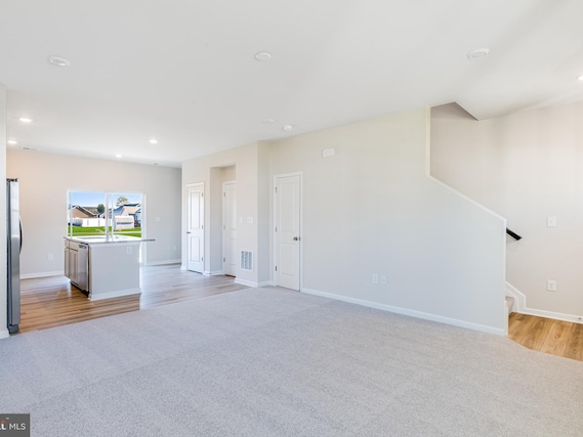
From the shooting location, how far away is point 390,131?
433 centimetres

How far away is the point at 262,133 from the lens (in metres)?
5.36

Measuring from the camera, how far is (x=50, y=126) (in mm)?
4792

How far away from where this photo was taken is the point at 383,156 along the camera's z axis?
442 cm

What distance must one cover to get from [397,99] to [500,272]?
2.36m

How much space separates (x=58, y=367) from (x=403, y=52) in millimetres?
4099

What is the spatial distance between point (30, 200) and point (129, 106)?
185 inches

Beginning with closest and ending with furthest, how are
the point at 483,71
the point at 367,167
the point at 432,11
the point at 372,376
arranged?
the point at 432,11, the point at 372,376, the point at 483,71, the point at 367,167

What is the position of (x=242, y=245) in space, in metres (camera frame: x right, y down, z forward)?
(-1.01, 0.54, 6.22)

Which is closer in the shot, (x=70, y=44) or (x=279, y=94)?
(x=70, y=44)

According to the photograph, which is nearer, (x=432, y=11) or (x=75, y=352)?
(x=432, y=11)

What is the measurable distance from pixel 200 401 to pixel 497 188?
4640 mm

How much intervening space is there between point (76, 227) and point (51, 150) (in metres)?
1.91

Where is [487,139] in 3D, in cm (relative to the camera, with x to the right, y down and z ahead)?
(287, -116, 452)

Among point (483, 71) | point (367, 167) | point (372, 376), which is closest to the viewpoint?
point (372, 376)

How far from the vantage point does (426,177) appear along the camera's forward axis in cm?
403

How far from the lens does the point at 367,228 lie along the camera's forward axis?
15.0 feet

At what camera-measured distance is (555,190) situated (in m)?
4.07

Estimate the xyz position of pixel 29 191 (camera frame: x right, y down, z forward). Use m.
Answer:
(-5.82, -0.59, 6.68)

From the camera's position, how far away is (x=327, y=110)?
13.6 ft

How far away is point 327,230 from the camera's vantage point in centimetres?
508

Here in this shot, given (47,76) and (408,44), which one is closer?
(408,44)

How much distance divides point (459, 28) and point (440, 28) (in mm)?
149
